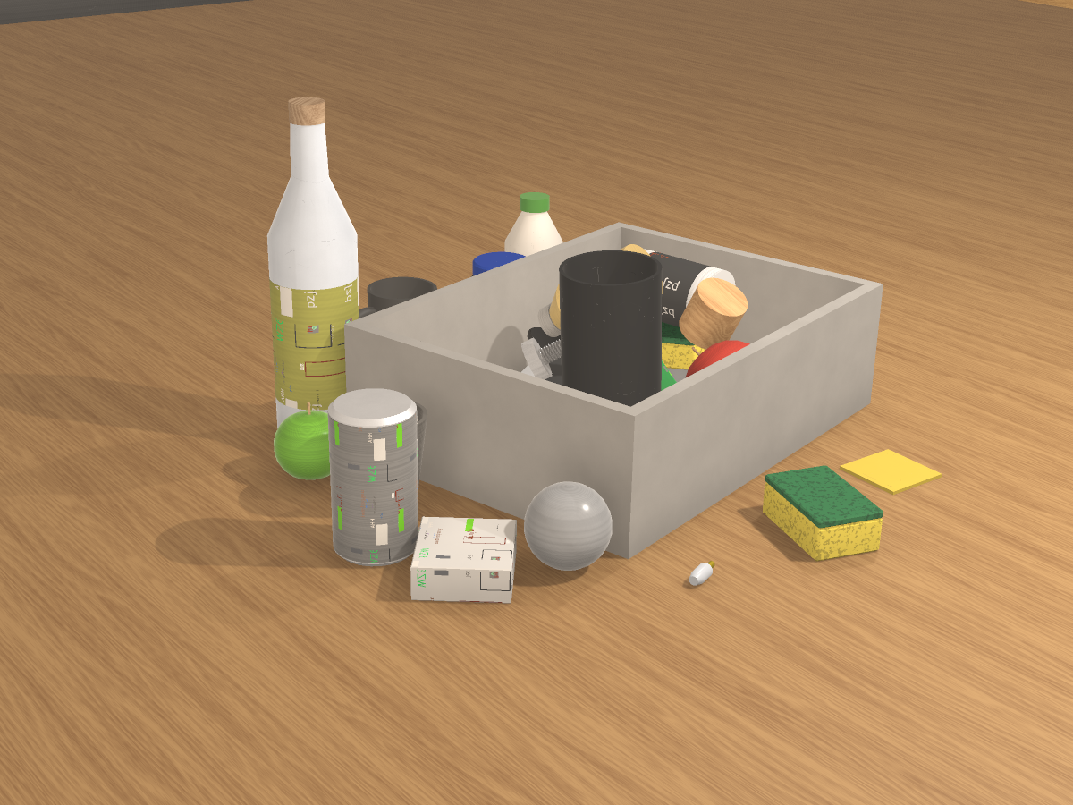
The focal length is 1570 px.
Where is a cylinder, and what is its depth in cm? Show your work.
Position in the image: (713, 312)
Edge pixels: (696, 344), (730, 283)
Size in the image = √((730 − 696)² + (344 − 283)²) = 70 px
Actual size ≈ 6.2 cm
Depth = focal length × actual size / size in the image = 1570 × 6.2 / 70 = 139.1 cm
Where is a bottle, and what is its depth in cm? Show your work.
Position in the image: (310, 273)
Edge pixels: (305, 97), (320, 411)
Size in the image = √((320 − 305)² + (411 − 97)²) = 314 px
Actual size ≈ 26.8 cm
Depth = focal length × actual size / size in the image = 1570 × 26.8 / 314 = 134.0 cm
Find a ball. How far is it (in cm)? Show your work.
Position in the image: (568, 526)
Edge pixels: (537, 494), (599, 556)
Size in the image = √((599 − 537)² + (556 − 494)²) = 88 px
Actual size ≈ 6.5 cm
Depth = focal length × actual size / size in the image = 1570 × 6.5 / 88 = 116.0 cm
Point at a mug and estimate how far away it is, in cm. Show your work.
Position in the image: (612, 325)
Edge pixels: (561, 328), (661, 328)
Size in the image = 661 − 561 = 100 px
Actual size ≈ 8.1 cm
Depth = focal length × actual size / size in the image = 1570 × 8.1 / 100 = 127.2 cm
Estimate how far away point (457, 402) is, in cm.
127.1
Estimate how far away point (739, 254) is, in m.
1.524
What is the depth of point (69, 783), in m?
0.939
